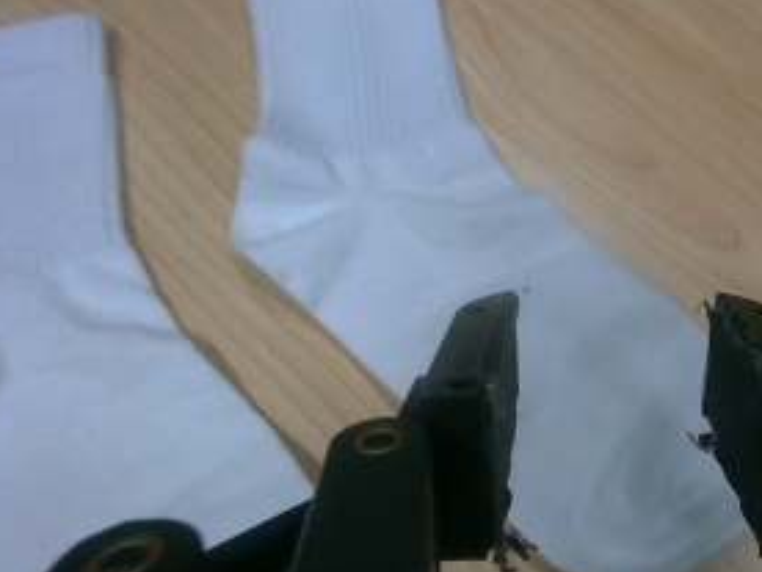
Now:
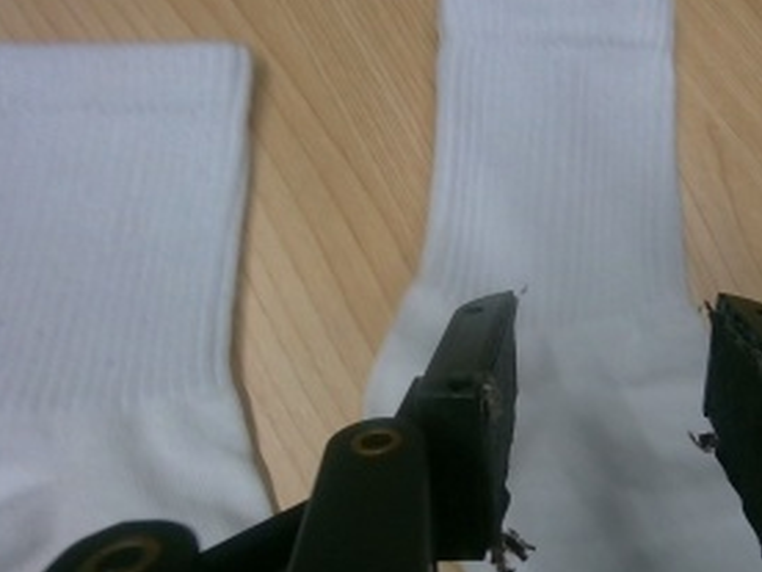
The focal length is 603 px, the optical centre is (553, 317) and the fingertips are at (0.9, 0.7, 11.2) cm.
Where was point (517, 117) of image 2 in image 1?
[317, 24]
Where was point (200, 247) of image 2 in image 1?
[85, 157]
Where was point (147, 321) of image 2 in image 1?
[53, 214]
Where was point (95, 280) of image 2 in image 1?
[5, 194]
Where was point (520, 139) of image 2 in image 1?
[322, 38]
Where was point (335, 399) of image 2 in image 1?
[212, 242]
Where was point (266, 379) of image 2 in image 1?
[156, 239]
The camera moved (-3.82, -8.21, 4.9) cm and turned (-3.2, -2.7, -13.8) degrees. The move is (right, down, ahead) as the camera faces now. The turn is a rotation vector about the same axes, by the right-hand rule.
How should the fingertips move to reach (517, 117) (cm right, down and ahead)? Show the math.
Match in image 1: (317, 24)
Lens distortion: small
Corrected for the turn = (317, 24) rotated by (3.2, 2.7, 13.8) degrees = (424, -60)
Shift in y = -60 - 117 = -177 px
Pixels from centre = -60 - 317 = -377 px
Depth = (focal length * move down - pixels from centre * move ahead) / shift = (603 * (-8.21) - (-377) * 4.9) / (-177) = (-4950.63 - (-1847.3)) / (-177) = -3103.33 / (-177) = 17.5 cm
Right of the camera = (x - centre x) * depth / focal length = (517 - 553) * 17.5 / 603 = -1.0 cm
Down from the camera = (y - centre y) * depth / focal length = (117 - 317) * 17.5 / 603 = -5.8 cm
Offset = (right, down, depth) - fingertips = (-1.0, -5.8, 17.5) - (0.9, 0.7, 11.2) = (-1.9, -6.5, 6.3) cm
Between the fingers? no
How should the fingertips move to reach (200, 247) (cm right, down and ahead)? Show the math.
Match in image 1: (85, 157)
Lens distortion: small
Corrected for the turn = (85, 157) rotated by (3.2, 2.7, 13.8) degrees = (174, 23)
Shift in y = 23 - 247 = -224 px
Pixels from centre = 23 - 317 = -294 px
Depth = (focal length * move down - pixels from centre * move ahead) / shift = (603 * (-8.21) - (-294) * 4.9) / (-224) = (-4950.63 - (-1440.6)) / (-224) = -3510.03 / (-224) = 15.7 cm
Right of the camera = (x - centre x) * depth / focal length = (200 - 553) * 15.7 / 603 = -9.2 cm
Down from the camera = (y - centre y) * depth / focal length = (247 - 317) * 15.7 / 603 = -1.8 cm
Offset = (right, down, depth) - fingertips = (-9.2, -1.8, 15.7) - (0.9, 0.7, 11.2) = (-10.1, -2.5, 4.5) cm
Between the fingers? no
